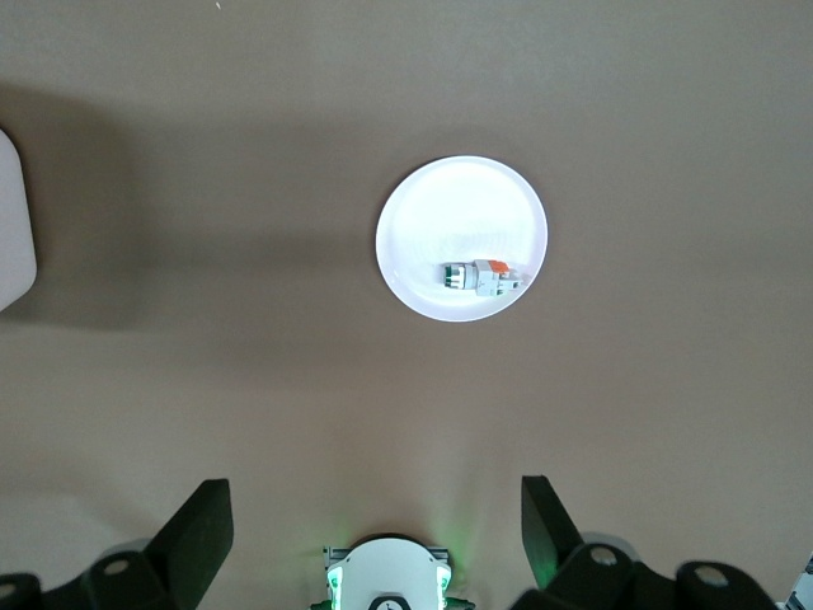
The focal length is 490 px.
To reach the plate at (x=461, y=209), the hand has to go right.
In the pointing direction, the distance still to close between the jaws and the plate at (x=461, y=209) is 376 mm.
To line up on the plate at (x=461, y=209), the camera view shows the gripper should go up.
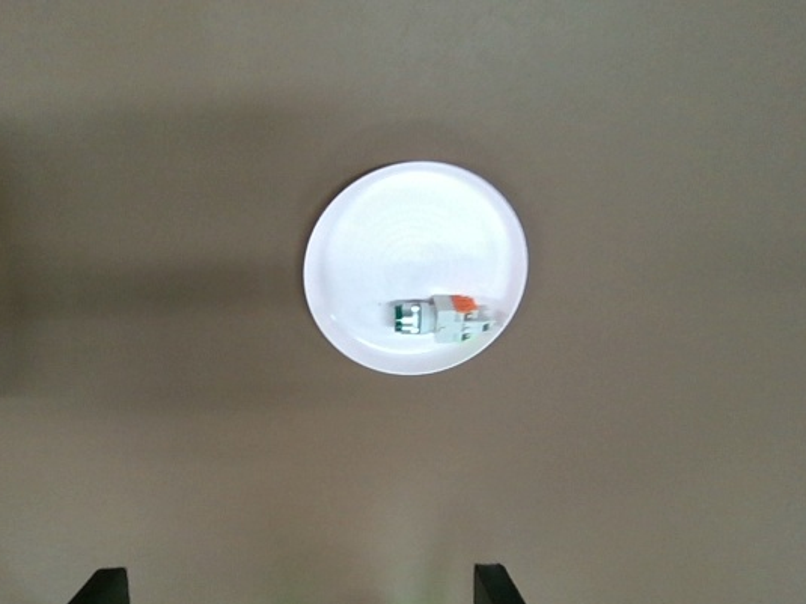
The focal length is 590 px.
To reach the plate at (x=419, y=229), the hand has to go right.
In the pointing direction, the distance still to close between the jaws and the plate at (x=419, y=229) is 332 mm.
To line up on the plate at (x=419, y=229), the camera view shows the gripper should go up.
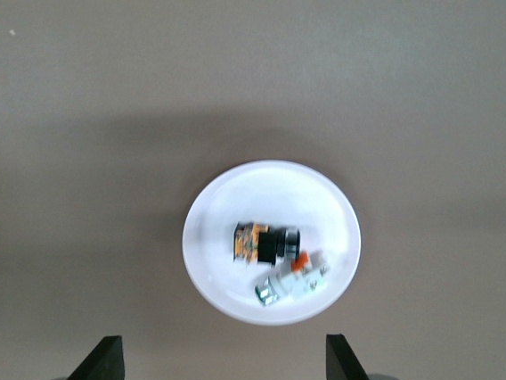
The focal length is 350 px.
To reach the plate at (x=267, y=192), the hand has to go right.
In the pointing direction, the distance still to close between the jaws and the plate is 195 mm.
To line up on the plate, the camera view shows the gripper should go up.
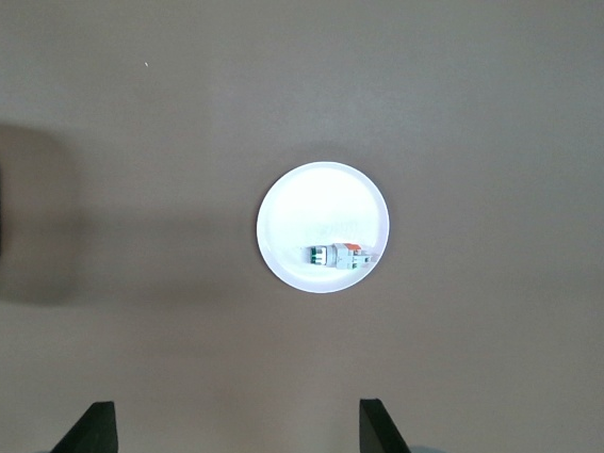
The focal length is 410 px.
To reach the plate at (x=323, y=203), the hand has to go right.
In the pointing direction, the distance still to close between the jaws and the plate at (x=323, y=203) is 424 mm.
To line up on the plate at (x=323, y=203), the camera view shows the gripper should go up.
